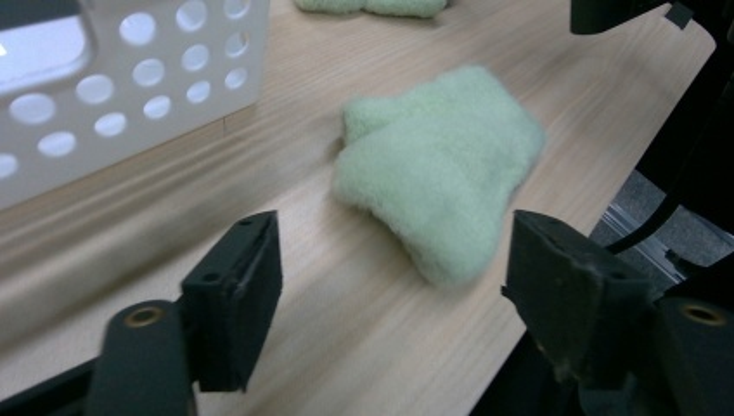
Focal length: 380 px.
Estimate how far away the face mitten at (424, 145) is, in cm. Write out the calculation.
Actual span ≈ 7.4 cm
Opposite edges: (372, 99), (503, 215)
Span in pixels = √((503 − 372)² + (215 − 99)²) = 175 px
Distance = focal length × actual span / span in pixels = 380 × 7.4 / 175 = 16.1 cm
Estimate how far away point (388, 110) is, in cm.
16.2
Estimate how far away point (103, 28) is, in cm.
9.1
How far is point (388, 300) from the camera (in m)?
0.138
